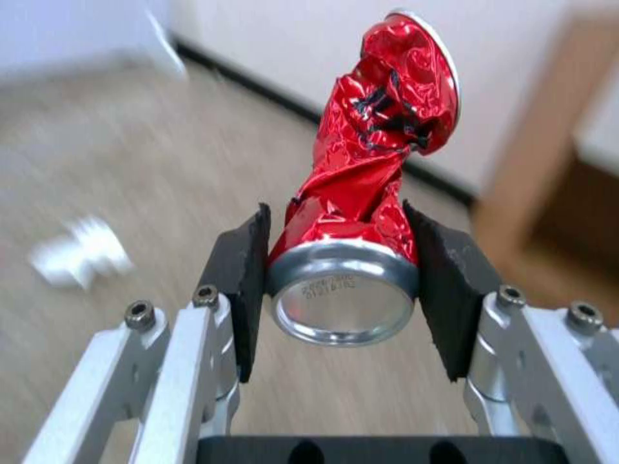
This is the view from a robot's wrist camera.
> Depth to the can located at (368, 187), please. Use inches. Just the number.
4.9
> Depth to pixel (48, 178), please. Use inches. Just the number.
22.3
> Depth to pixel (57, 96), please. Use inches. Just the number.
29.8
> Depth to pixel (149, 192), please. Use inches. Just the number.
24.4
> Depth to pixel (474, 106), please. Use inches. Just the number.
34.2
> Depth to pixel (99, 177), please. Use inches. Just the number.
23.9
